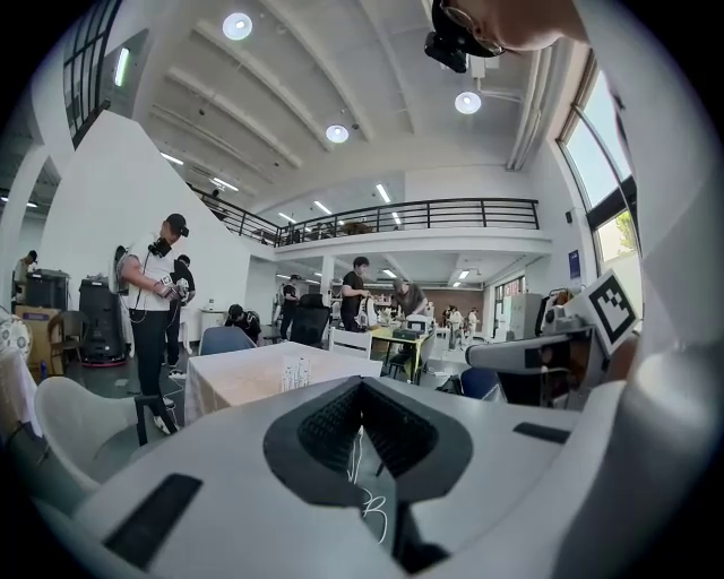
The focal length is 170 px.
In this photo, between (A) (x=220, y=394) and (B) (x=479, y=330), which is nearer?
(A) (x=220, y=394)

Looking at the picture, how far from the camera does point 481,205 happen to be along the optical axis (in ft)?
10.366

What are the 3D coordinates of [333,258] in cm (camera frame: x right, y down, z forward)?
(-71.1, -87.9, 436.6)

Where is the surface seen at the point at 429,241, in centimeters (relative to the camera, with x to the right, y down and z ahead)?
(137.3, -101.4, 320.2)

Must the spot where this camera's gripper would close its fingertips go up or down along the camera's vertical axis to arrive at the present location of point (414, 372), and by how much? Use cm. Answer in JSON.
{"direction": "down", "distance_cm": 78.1}

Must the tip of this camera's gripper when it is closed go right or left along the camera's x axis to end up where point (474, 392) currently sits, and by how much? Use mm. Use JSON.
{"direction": "right", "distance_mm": 677}

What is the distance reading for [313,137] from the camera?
13.646 feet

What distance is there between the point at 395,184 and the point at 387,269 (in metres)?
2.793

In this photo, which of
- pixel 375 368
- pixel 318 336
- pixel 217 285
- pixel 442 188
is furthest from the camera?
pixel 442 188

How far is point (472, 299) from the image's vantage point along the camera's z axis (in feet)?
21.208

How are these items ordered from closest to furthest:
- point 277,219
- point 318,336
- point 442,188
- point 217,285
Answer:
point 318,336, point 217,285, point 442,188, point 277,219

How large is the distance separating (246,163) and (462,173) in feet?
22.481

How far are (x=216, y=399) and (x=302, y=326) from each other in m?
1.526

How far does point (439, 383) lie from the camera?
2.125 m

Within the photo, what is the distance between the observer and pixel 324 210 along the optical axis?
6846 millimetres

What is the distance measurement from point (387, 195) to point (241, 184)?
5.897 m

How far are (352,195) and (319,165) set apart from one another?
155.2 cm

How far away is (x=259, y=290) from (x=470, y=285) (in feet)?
27.426

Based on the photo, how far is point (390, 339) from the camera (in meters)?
1.736

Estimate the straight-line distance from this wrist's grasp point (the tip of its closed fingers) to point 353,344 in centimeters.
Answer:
121.4

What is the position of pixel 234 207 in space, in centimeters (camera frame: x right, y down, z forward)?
(-360.1, -243.1, 395.7)

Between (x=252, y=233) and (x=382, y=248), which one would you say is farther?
(x=252, y=233)

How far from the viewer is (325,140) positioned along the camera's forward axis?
4.186 m

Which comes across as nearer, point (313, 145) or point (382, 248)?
point (382, 248)

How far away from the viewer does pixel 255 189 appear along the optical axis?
19.804ft

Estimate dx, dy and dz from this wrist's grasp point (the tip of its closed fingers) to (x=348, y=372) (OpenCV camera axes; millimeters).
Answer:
(-62, 327, 650)

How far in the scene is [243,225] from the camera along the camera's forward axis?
473.3 cm
